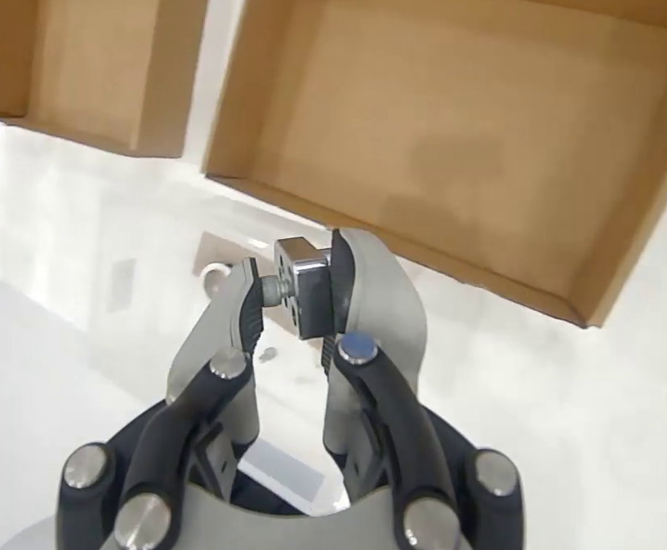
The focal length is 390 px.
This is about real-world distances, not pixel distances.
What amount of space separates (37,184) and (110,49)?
0.236 metres

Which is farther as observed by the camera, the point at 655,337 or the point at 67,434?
the point at 67,434

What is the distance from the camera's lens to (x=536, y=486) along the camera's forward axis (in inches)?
13.92

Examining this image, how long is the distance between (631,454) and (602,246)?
169 mm

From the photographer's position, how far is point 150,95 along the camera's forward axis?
0.357m

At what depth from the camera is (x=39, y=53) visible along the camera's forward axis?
0.479 m

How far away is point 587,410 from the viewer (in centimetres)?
33.3

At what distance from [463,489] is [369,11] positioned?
14.68 inches

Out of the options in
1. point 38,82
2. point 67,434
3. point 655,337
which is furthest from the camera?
point 67,434

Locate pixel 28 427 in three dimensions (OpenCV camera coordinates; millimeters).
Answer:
(-1540, 791, 1811)

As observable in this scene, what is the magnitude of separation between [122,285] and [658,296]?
471 mm

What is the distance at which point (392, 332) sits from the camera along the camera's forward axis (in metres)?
0.102

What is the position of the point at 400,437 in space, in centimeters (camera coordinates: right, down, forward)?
(1.3, 2.9, 7.4)

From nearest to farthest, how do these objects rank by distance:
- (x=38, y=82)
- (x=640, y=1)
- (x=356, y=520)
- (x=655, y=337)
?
1. (x=356, y=520)
2. (x=640, y=1)
3. (x=655, y=337)
4. (x=38, y=82)

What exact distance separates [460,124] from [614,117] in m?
0.102

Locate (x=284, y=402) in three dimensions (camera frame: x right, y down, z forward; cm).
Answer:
(-4.7, 13.7, 42.8)

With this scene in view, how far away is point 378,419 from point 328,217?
27.6cm

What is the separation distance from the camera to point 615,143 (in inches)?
11.59

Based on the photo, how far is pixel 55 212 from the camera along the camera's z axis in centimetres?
51.2

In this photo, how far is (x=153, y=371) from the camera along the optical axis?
1.351ft

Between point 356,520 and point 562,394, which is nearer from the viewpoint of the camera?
point 356,520

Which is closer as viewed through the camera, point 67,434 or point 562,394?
point 562,394

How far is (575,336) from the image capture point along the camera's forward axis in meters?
0.328
